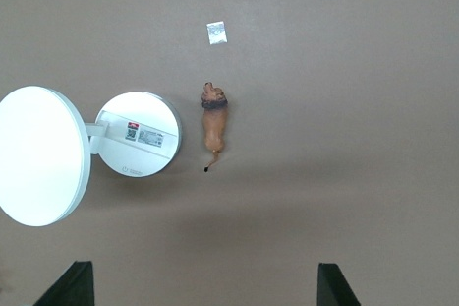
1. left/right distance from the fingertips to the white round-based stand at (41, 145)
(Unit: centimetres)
14.4 centimetres to the left or so.
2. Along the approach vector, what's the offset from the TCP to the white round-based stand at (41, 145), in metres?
Around 0.147 metres forward.
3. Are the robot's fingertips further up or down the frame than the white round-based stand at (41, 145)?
The robot's fingertips are further down in the frame.
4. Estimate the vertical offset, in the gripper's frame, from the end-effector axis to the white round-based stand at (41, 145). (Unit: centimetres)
Move 3.5 centimetres up.
